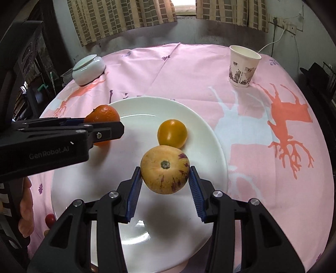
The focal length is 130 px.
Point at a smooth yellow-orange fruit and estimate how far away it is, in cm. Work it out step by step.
Pixel: (172, 133)
Edge pixels: (157, 130), (187, 135)
Apparent size = √((187 - 157)² + (135 - 130)²) = 30 px
Actual size ≈ 3.8 cm
Depth = focal length · actual size / apparent size = 130 · 3.8 / 30 = 16.5 cm
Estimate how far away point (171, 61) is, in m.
0.346
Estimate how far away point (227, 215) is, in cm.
5.4
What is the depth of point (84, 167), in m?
0.181
